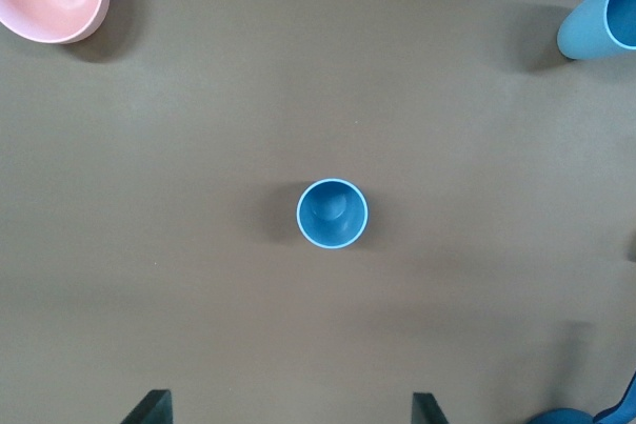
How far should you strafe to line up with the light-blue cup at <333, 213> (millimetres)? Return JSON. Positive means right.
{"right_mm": 29}
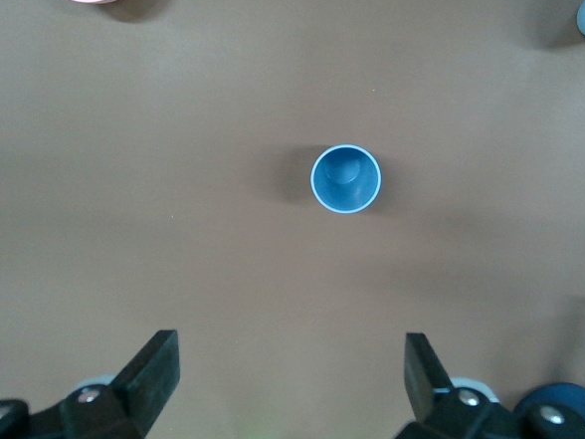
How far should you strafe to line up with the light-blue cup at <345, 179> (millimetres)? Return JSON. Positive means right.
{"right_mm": 49}
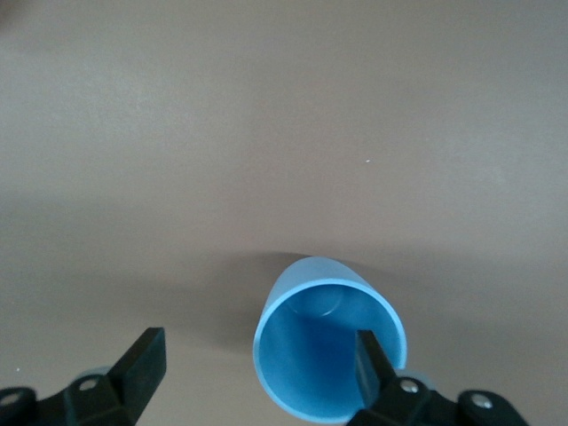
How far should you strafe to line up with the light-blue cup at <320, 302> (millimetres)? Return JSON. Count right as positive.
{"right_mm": 40}
